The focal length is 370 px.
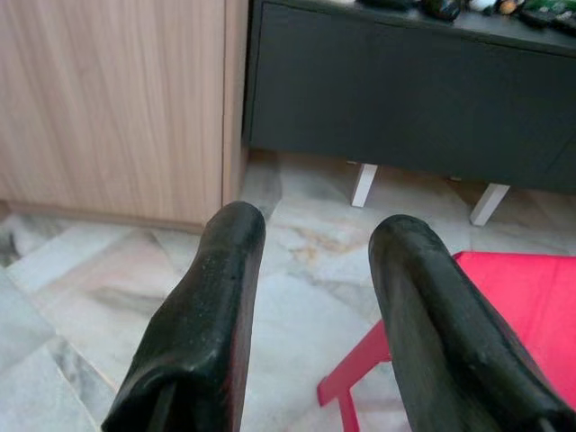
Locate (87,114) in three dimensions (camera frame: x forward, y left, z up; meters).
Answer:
(0.664, 0.368, 0.184)

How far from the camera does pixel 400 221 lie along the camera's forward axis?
3.95 inches

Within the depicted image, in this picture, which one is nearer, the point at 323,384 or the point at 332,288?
the point at 323,384

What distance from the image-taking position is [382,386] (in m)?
0.710

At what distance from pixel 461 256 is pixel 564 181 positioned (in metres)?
0.753

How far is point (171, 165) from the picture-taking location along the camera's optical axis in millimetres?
735

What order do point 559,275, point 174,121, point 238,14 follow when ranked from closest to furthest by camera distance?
point 559,275, point 238,14, point 174,121

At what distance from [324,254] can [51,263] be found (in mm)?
642

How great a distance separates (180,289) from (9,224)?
1027 millimetres

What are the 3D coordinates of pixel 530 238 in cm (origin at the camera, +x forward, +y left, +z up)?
(112.0, -76.3, -7.7)

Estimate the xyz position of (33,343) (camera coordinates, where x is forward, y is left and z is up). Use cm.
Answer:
(67.3, 47.4, -24.2)

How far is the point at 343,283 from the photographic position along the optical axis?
0.893 metres

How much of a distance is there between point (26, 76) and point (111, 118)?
144 millimetres

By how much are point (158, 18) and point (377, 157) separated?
566mm

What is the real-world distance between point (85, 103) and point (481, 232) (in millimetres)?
1098

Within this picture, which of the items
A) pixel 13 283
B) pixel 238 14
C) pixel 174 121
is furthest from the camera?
pixel 13 283

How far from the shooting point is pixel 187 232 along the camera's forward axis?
3.041 feet

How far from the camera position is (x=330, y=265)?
930 mm

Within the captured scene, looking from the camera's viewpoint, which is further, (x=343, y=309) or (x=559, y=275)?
(x=343, y=309)

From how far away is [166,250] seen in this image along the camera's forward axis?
0.875 meters

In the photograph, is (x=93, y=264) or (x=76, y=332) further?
(x=93, y=264)

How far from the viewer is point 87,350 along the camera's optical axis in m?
0.679

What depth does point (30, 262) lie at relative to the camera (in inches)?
31.43
